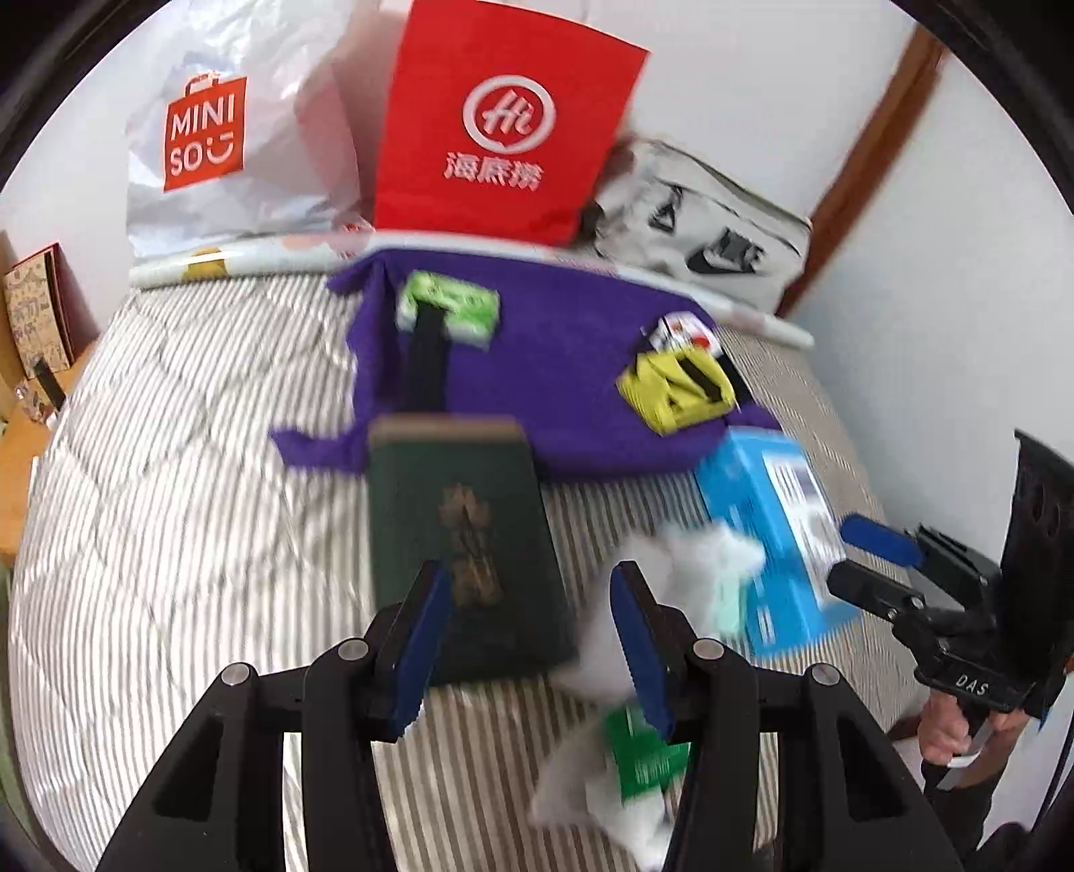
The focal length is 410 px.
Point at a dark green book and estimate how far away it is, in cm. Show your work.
Location: (453, 485)
Opposite edges: (372, 558), (549, 532)
Apparent size = sqrt((549 - 372)^2 + (558 - 532)^2) = 179 px
True size ≈ 7.5 cm
Distance from the camera = focal length * true size / apparent size = 410 * 7.5 / 179 = 17.2 cm
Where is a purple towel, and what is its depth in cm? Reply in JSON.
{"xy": [568, 334], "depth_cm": 35.1}
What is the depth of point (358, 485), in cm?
22.8
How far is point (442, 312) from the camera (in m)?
0.288
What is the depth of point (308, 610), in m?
0.182
